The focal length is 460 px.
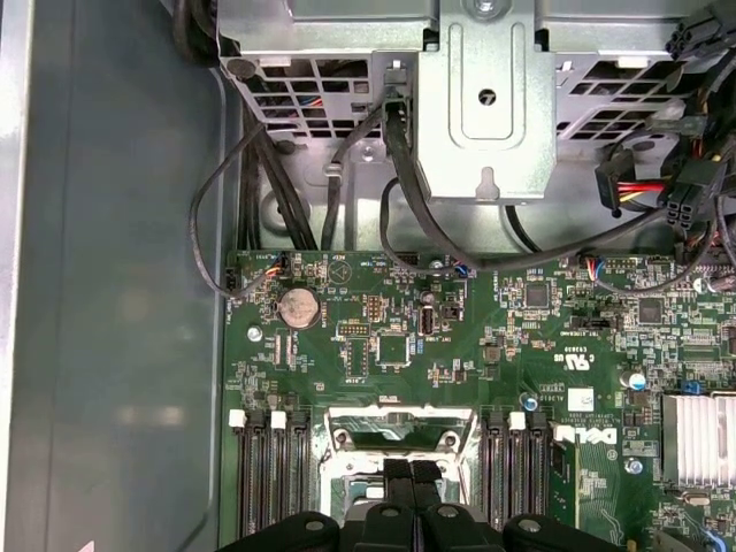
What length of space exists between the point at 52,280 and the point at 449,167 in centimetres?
12.3

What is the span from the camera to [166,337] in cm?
18.2

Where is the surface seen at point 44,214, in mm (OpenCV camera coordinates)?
(-82, -17, 113)

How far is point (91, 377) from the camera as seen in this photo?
13.4 cm

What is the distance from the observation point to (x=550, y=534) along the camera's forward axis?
3.74 inches

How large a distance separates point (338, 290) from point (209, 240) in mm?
69

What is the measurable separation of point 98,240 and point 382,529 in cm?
11.4

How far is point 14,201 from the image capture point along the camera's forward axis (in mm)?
105

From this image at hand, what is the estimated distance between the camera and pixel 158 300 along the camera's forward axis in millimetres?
175

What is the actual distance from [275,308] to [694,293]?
21.5 cm

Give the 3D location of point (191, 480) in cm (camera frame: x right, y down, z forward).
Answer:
(-8.1, 9.1, 20.7)

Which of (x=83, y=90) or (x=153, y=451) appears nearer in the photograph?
(x=83, y=90)

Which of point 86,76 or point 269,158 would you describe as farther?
point 269,158

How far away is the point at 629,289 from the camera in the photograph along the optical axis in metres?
0.233

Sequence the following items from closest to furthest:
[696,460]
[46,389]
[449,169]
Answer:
[46,389] → [449,169] → [696,460]

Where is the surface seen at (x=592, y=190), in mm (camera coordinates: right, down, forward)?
(125, -51, 250)

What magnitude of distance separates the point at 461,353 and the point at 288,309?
92 mm

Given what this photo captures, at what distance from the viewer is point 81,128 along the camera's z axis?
0.418 feet

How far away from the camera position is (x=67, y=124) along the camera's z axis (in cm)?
12.2

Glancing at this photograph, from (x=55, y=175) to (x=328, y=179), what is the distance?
6.07 inches

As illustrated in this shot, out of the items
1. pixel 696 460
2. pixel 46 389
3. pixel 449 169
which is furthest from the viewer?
pixel 696 460

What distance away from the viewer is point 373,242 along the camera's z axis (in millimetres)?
253

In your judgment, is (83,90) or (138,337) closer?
(83,90)
